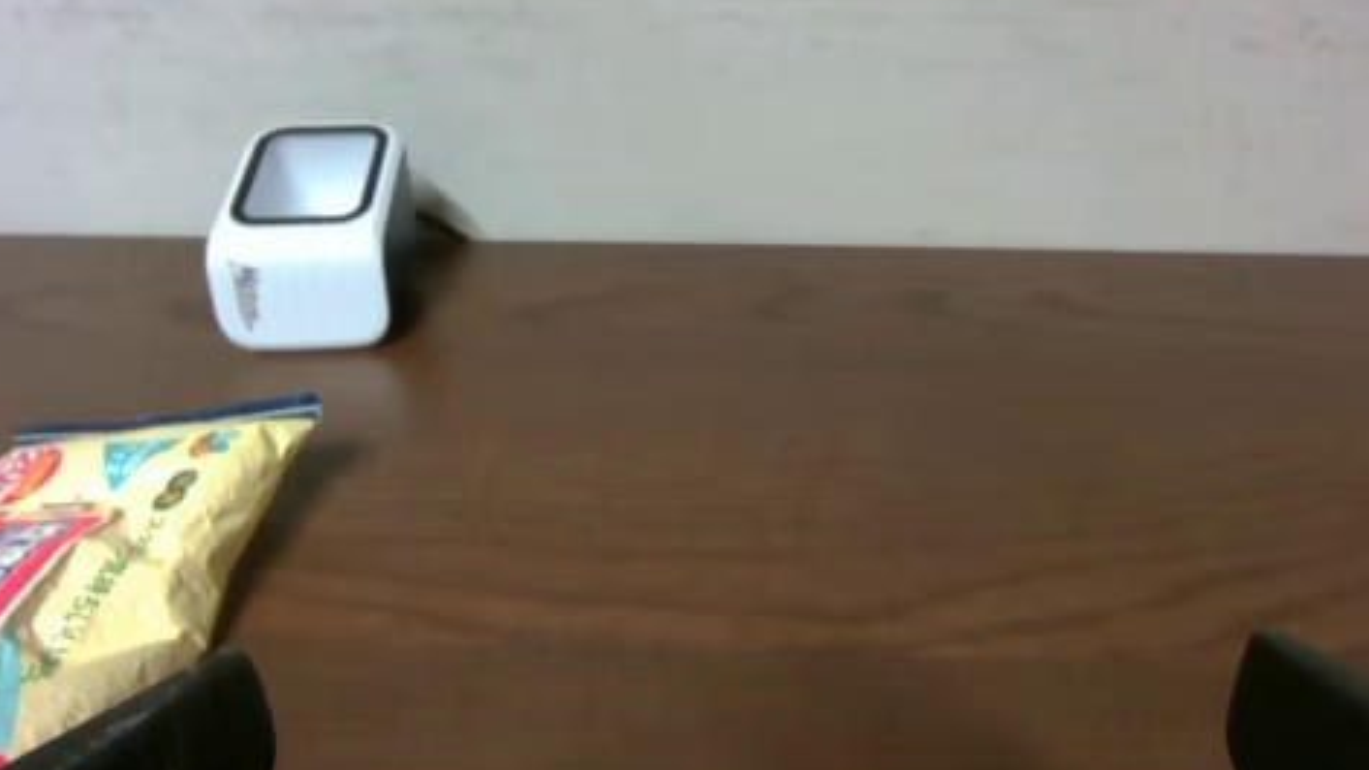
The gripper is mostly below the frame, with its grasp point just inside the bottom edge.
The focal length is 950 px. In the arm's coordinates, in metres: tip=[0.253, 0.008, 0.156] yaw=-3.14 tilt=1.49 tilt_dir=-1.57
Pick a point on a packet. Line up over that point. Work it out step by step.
Packet: pixel (33, 602)
Where the gripper would land: below the picture
Gap right in the picture ≈ -0.224 m
Gap up in the picture ≈ 0.157 m
Picture right, in the arm's axes = (cos(yaw), sin(yaw)) = (cos(-3.14), sin(-3.14)) = (-1.000, -0.002)
Picture up, in the arm's axes = (-sin(yaw), cos(yaw)) = (0.002, -1.000)
Move = gap right × picture right + gap up × picture up = -0.224 × (-1.000, -0.002) + 0.157 × (0.002, -1.000) = (0.224, -0.157) m
New position = tip + move = (0.253, 0.008) + (0.224, -0.157) = (0.477, -0.149) m
Distance to move = √(0.224² + (-0.157)²) = 0.274 m
Lined up before moving (within 0.02 m)? 0.274 ≥ 0.02, so no
